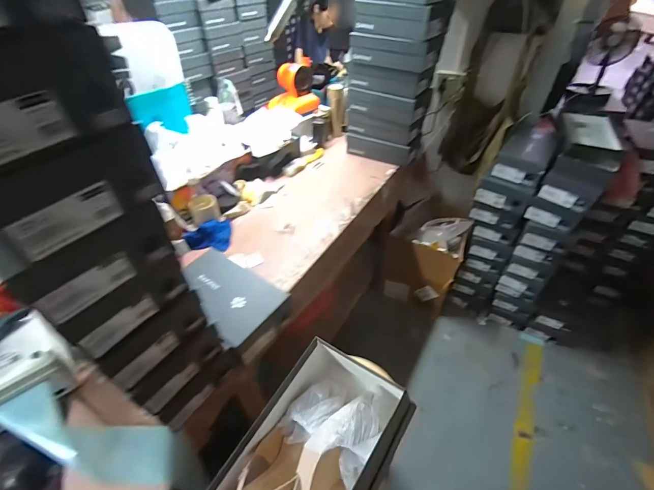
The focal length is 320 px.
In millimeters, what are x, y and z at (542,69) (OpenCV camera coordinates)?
(788, -641, 1182)

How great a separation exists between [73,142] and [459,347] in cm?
156.8

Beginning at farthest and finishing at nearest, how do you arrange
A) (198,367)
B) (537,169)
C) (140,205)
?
(537,169) > (198,367) > (140,205)

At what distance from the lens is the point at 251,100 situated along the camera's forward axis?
1.672m

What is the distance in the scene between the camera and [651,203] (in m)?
1.291

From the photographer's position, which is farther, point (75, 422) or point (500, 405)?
point (500, 405)

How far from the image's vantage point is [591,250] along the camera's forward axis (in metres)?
1.480

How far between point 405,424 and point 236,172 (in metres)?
1.055

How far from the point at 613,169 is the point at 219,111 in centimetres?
152.2

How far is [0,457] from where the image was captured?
592 mm

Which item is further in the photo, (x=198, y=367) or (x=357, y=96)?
(x=357, y=96)

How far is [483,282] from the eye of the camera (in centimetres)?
151.6

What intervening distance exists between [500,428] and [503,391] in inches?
6.30

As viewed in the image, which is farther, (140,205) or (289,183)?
(289,183)

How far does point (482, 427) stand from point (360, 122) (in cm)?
134.9

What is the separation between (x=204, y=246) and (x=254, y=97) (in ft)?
3.299

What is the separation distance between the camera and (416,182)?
1611 mm

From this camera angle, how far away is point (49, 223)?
339mm

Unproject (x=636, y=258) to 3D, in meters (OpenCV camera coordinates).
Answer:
(1.395, 0.063, 1.456)

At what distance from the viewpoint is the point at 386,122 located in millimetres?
1329

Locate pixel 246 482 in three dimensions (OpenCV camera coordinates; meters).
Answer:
(-0.105, 0.312, 0.424)

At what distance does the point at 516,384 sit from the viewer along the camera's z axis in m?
1.407

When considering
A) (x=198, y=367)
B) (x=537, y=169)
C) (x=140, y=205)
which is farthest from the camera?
(x=537, y=169)
